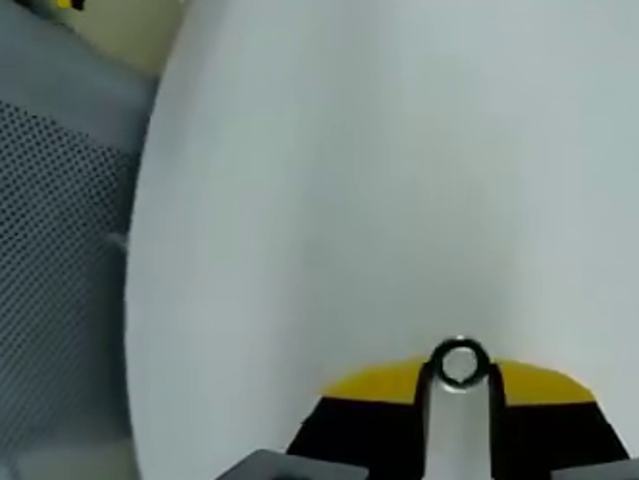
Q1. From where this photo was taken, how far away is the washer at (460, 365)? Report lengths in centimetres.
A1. 12.6

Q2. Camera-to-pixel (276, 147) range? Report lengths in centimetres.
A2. 16.9

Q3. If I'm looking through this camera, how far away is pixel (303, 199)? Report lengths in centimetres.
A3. 16.1

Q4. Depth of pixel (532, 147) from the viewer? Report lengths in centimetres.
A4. 13.7

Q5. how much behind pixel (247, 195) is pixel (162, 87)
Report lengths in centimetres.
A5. 2.6

